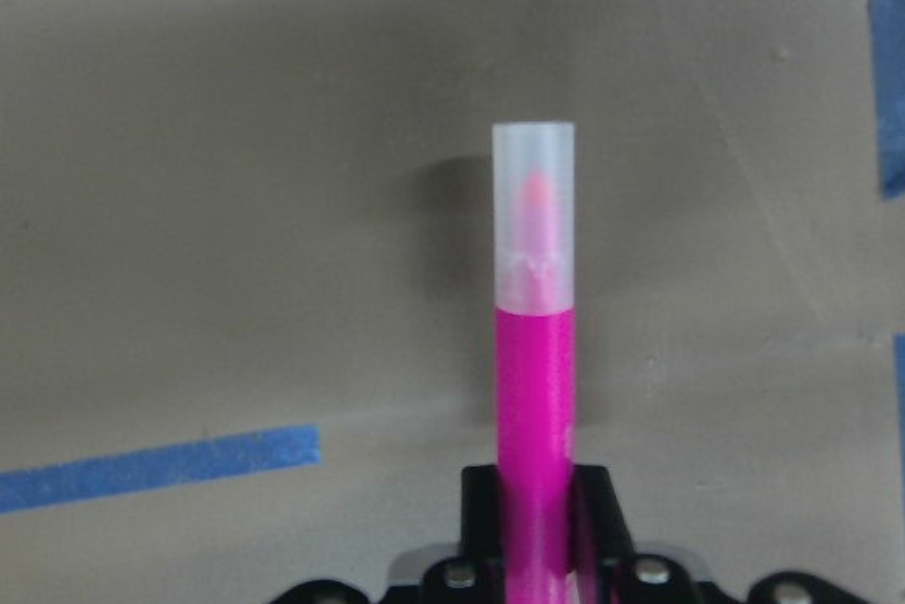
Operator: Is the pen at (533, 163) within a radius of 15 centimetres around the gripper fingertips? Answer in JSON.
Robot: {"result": true}
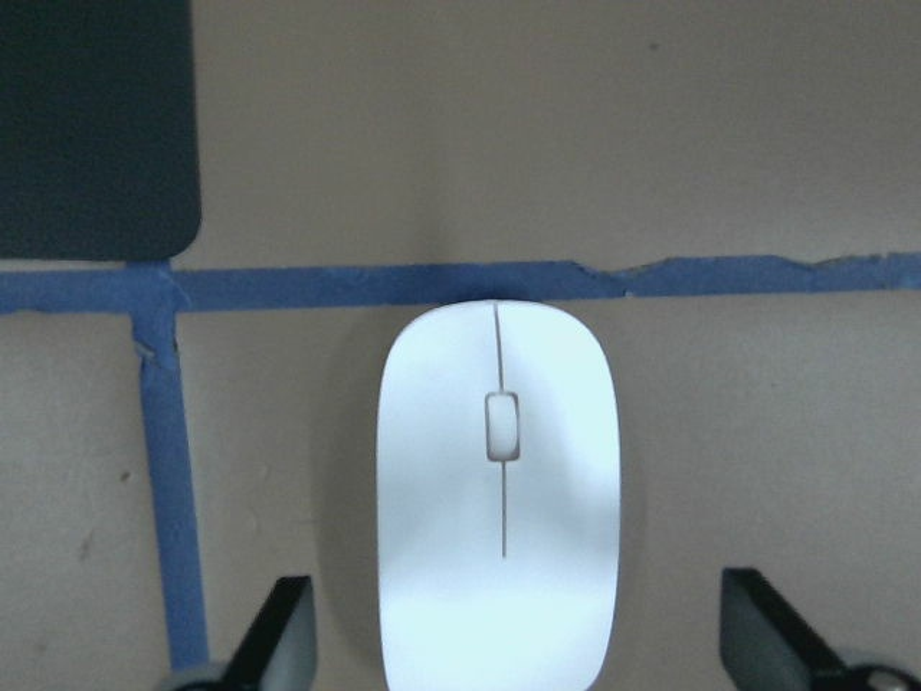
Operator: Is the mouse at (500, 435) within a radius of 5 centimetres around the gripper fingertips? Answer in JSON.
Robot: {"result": true}
